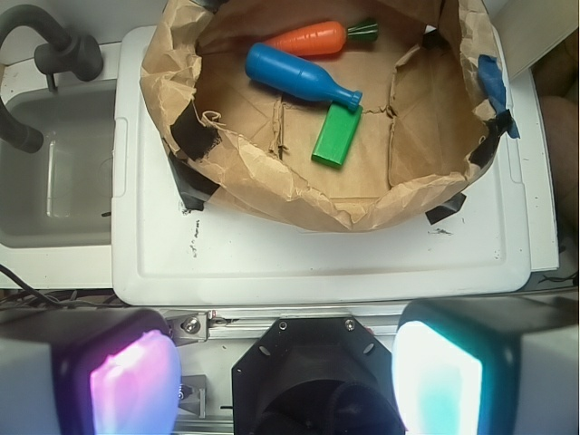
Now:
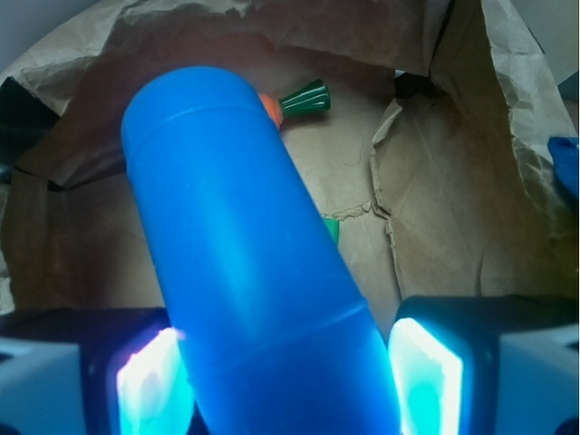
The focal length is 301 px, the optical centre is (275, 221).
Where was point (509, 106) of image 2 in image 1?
[462, 37]
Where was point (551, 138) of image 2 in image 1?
[480, 55]
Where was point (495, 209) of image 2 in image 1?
[465, 128]
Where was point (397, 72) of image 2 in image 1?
[426, 30]
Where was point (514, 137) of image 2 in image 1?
[461, 52]
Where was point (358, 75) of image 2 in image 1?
[399, 26]
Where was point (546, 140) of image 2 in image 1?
[477, 56]
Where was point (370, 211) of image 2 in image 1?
[384, 112]
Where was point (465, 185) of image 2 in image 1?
[451, 112]
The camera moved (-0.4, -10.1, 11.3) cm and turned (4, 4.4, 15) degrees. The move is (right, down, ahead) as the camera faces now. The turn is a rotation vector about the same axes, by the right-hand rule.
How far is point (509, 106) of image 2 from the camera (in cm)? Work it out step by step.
Same point in image 1: (462, 37)
Lens distortion: too large to triangulate
Estimated depth ≈ 10.0 cm
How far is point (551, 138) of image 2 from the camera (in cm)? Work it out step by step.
Same point in image 1: (480, 55)
Lens distortion: too large to triangulate
Estimated depth ≈ 9.5 cm
